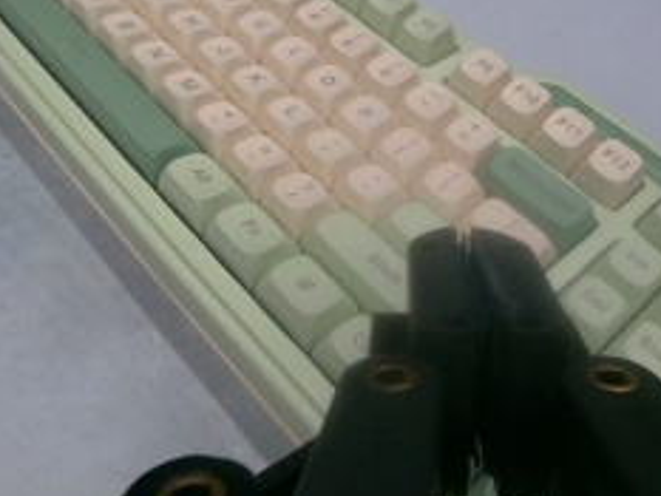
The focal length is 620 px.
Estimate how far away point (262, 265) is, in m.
0.162
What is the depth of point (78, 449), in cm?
15.2
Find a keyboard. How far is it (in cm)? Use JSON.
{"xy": [270, 111], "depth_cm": 19.3}
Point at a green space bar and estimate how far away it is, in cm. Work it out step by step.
Position in the image: (151, 143)
Endpoints: (62, 83), (100, 49)
Apparent size = sqrt((100 - 62)^2 + (83 - 49)^2) = 51 px
Physical size ≈ 1.6 cm
Depth = focal length * physical size / apparent size = 620 * 1.6 / 51 = 19.5 cm
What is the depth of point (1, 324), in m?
0.167
